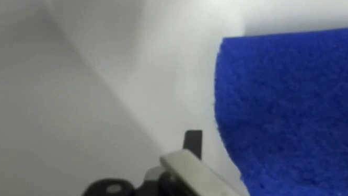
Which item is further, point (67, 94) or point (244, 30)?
point (67, 94)

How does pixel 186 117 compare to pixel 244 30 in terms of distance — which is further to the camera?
pixel 186 117

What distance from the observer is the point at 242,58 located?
16.3cm

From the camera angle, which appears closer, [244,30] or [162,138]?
[244,30]

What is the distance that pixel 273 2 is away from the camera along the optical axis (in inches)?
6.35

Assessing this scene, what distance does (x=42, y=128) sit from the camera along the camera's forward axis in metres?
0.192

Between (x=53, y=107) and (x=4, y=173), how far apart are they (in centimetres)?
4.2

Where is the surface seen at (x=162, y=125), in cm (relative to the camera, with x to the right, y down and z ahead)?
(-0.6, 1.5, 21.9)

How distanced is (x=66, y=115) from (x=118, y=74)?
0.035 metres

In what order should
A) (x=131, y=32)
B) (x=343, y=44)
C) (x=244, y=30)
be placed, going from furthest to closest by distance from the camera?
(x=131, y=32)
(x=244, y=30)
(x=343, y=44)

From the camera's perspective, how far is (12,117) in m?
0.184

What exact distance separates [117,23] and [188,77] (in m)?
0.046

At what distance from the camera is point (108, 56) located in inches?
8.42

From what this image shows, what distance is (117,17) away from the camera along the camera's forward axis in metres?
0.200

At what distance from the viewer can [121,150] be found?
21.5 cm

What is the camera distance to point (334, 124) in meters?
0.150

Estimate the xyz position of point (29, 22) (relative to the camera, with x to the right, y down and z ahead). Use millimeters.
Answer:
(-77, -40, 213)

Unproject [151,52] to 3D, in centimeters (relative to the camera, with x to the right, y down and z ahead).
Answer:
(-1.1, -2.4, 20.0)

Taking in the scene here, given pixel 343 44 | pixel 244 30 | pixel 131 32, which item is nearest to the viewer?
pixel 343 44

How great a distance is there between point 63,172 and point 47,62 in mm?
60

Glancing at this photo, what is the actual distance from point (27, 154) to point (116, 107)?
59 millimetres

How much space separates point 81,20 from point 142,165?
3.38 inches

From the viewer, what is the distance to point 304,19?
159 mm
